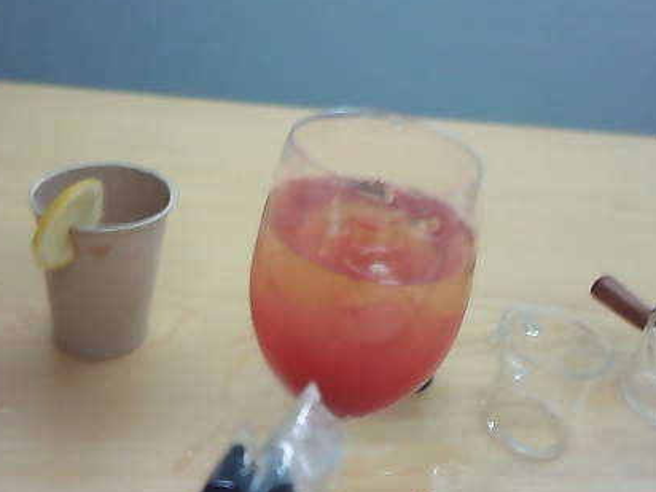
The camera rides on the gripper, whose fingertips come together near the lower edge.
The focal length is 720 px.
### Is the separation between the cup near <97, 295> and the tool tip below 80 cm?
Yes

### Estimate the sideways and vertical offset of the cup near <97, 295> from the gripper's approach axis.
Left by 11.4 cm / down by 16.1 cm

